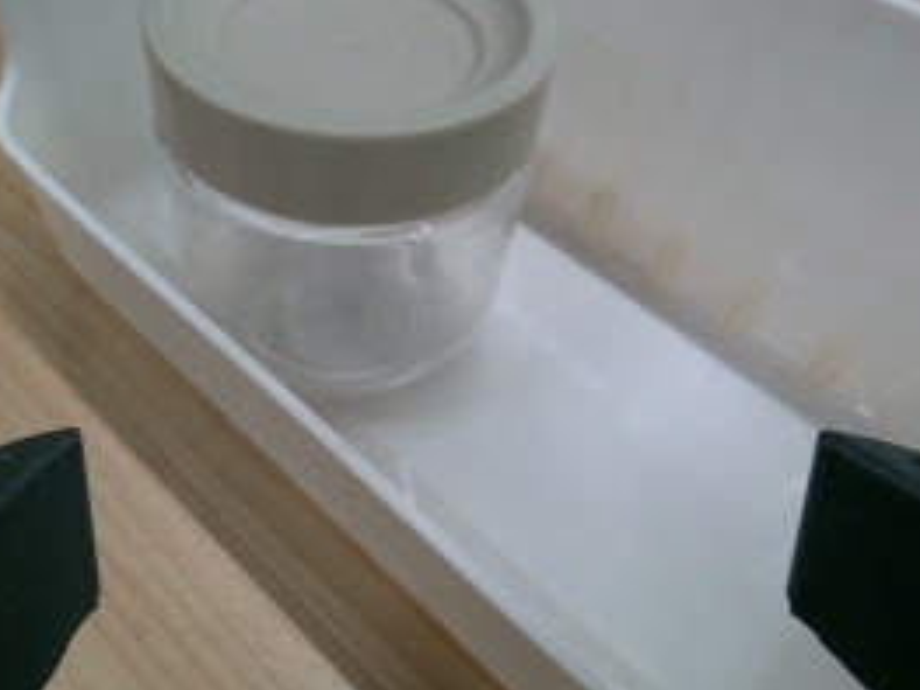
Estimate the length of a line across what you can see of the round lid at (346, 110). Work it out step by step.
Real size ≈ 6.9 cm
Edge pixels: (155, 110), (540, 110)
Apparent size = 540 - 155 = 385 px
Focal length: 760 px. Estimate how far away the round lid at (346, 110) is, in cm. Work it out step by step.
Distance = focal length * real size / apparent size = 760 * 6.9 / 385 = 13.6 cm
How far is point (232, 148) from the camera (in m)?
0.129
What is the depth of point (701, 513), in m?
0.189
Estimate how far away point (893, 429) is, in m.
0.198
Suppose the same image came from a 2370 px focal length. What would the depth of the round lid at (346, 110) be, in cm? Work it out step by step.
Distance = focal length * real size / apparent size = 2370 * 6.9 / 385 = 42.5 cm
